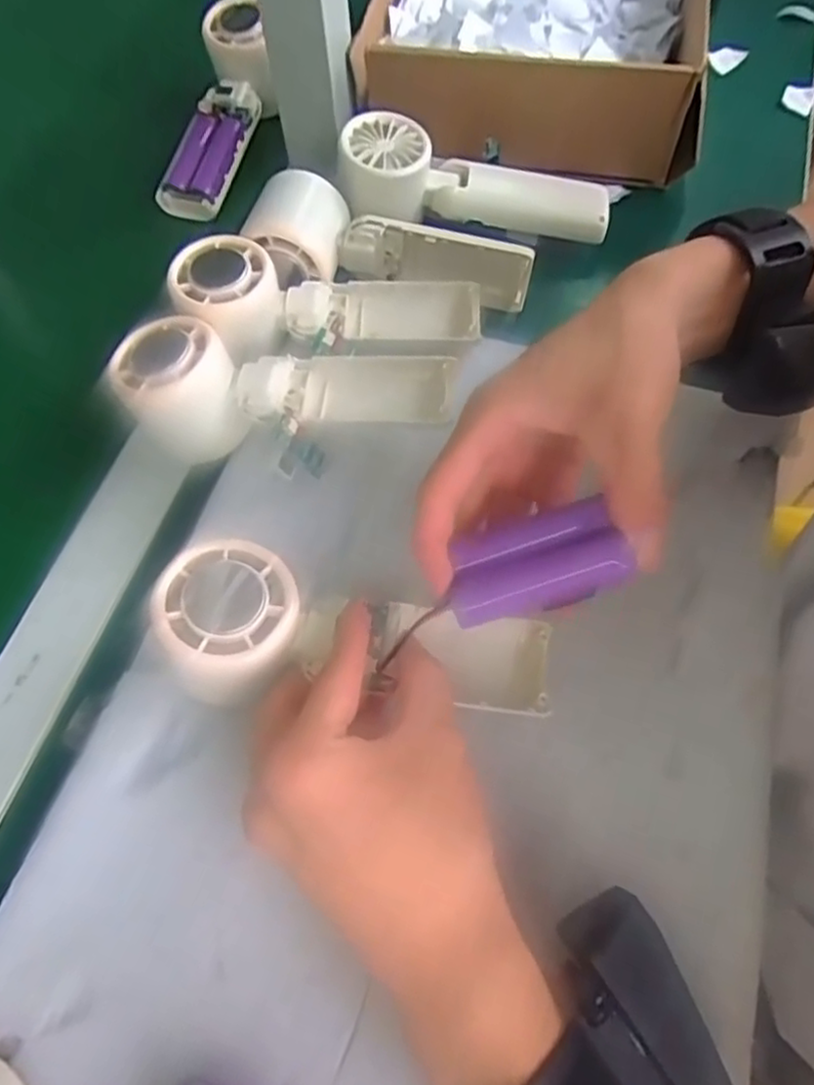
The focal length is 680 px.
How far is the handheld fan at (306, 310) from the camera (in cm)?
37.4
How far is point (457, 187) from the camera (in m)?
0.39
